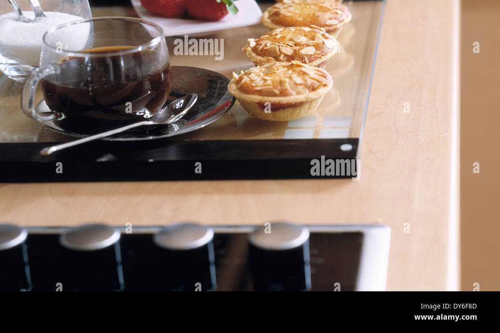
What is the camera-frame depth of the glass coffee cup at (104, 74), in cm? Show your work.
Edge pixels: (22, 87), (170, 87)
Real size parallel to the image plane: about 10.5 cm
Size in the image = 170 - 22 = 148 px
Focal length: about 1680 px
Distance from the camera = focal length * real size / size in the image = 1680 * 10.5 / 148 = 119.2 cm
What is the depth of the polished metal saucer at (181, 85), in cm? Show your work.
Edge pixels: (75, 138), (220, 73)
Real size parallel to the image plane: about 11.8 cm
Size in the image = sqrt((220 - 75)^2 + (138 - 73)^2) = 159 px
Distance from the camera = focal length * real size / size in the image = 1680 * 11.8 / 159 = 124.7 cm
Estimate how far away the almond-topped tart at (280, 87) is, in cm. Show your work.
Edge pixels: (228, 89), (333, 81)
Real size parallel to the image plane: about 7.7 cm
Size in the image = sqrt((333 - 228)^2 + (89 - 81)^2) = 105 px
Distance from the camera = focal length * real size / size in the image = 1680 * 7.7 / 105 = 123.2 cm
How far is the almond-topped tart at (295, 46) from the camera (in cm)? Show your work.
Edge pixels: (243, 47), (337, 50)
Real size parallel to the image plane: about 7.3 cm
Size in the image = sqrt((337 - 243)^2 + (50 - 47)^2) = 94 px
Distance from the camera = focal length * real size / size in the image = 1680 * 7.3 / 94 = 130.5 cm
